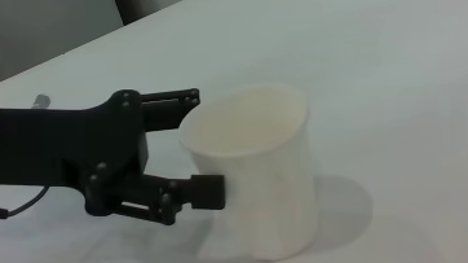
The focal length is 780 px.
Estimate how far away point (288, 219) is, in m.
0.436
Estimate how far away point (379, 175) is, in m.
0.496
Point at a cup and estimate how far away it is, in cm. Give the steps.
Position in the image: (247, 136)
Edge pixels: (240, 91), (257, 260)
Size in pixels = √((257 − 240)² + (260 − 91)²) = 170 px
Physical size ≈ 9.9 cm
Depth = focal length × physical size ÷ size in pixels = 780 × 9.9 ÷ 170 = 45.4 cm
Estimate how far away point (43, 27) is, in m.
2.260
